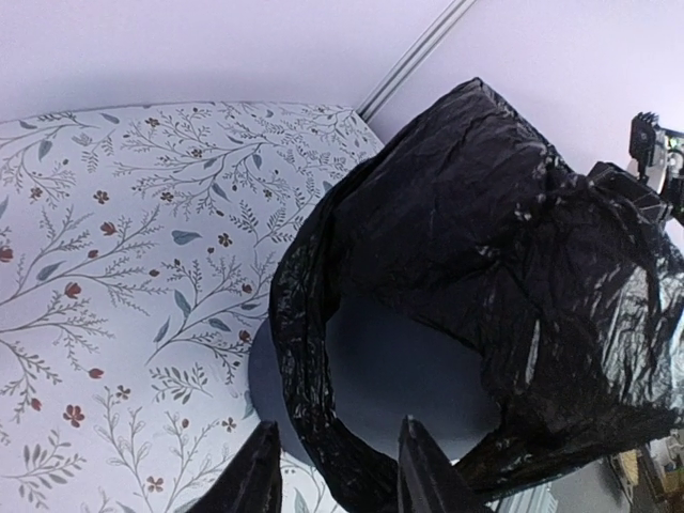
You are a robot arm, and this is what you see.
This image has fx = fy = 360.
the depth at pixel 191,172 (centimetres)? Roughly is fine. 40
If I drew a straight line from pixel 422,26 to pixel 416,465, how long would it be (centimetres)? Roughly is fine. 79
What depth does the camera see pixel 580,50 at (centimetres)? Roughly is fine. 52
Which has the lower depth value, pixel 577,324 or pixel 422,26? pixel 577,324
